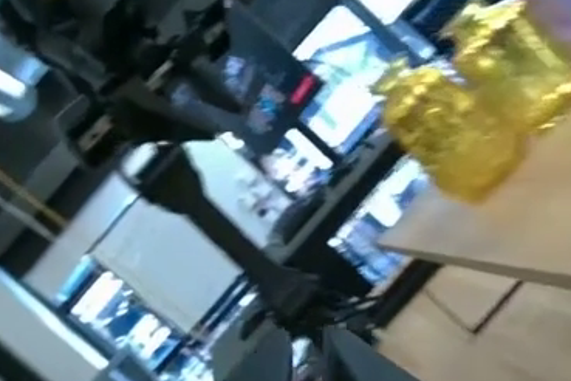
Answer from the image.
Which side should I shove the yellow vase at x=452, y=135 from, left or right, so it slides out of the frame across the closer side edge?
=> left
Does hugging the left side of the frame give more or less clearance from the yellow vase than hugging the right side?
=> more
